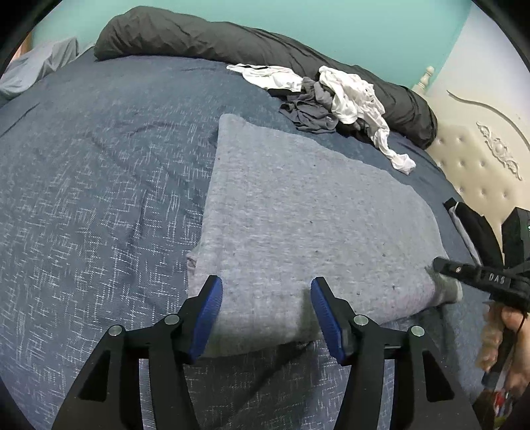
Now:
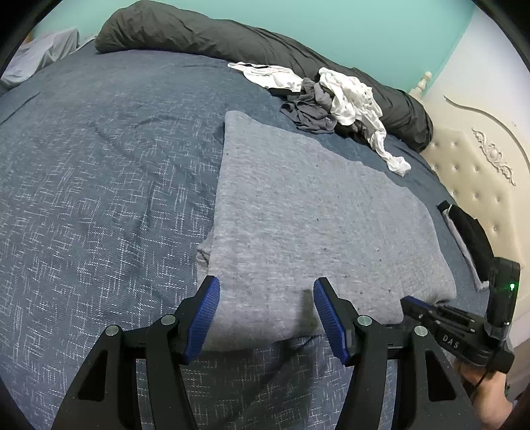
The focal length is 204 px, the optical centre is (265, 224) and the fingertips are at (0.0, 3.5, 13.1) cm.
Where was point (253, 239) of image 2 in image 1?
[239, 247]
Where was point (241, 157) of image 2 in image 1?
[232, 161]
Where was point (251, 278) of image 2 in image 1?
[235, 285]
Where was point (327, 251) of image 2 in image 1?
[318, 254]
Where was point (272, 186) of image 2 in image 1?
[264, 190]
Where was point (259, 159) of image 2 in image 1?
[251, 162]
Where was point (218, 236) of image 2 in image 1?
[204, 242]
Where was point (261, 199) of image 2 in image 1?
[251, 204]
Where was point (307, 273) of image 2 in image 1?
[296, 277]
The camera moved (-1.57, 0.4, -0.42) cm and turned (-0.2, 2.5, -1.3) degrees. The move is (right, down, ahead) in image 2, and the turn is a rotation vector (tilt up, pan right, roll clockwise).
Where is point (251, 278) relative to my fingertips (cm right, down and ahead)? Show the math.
Same point in image 1: (235, 285)
Lens distortion: small
With the camera's turn undone = (235, 285) rotated by (0.2, -2.5, 1.3) degrees = (224, 284)
Shift in x = 224 − 251 = -27 px
Pixels from centre = 224 − 265 = -41 px
Depth = (focal length × move right − pixels from centre × move ahead) / shift = (204 × (-1.57) − (-41) × (-0.42)) / (-27) = (-320.28 − 17.22) / (-27) = -337.5 / (-27) = 12.5 cm
Right of the camera = (x − centre x) × depth / focal length = (251 − 265) × 12.5 / 204 = -0.9 cm
Down from the camera = (y − centre y) × depth / focal length = (278 − 224) × 12.5 / 204 = 3.3 cm
From the fingertips = (right, down, depth) − fingertips = (-0.9, 3.3, 12.5) − (0.0, 3.5, 13.1) = (-0.9, -0.2, -0.6) cm
If I closed now, would that point be between the fingertips? yes
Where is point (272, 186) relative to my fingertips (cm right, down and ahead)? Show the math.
Same point in image 1: (264, 190)
Lens distortion: small
With the camera's turn undone = (264, 190) rotated by (0.2, -2.5, 1.3) degrees = (256, 189)
Shift in x = 256 − 272 = -16 px
Pixels from centre = 256 − 265 = -9 px
Depth = (focal length × move right − pixels from centre × move ahead) / shift = (204 × (-1.57) − (-9) × (-0.42)) / (-16) = (-320.28 − 3.78) / (-16) = -324.06 / (-16) = 20.3 cm
Right of the camera = (x − centre x) × depth / focal length = (272 − 265) × 20.3 / 204 = 0.7 cm
Down from the camera = (y − centre y) × depth / focal length = (186 − 224) × 20.3 / 204 = -3.8 cm
From the fingertips = (right, down, depth) − fingertips = (0.7, -3.8, 20.3) − (0.0, 3.5, 13.1) = (0.7, -7.3, 7.2) cm
If I closed now, would that point be between the fingertips? no
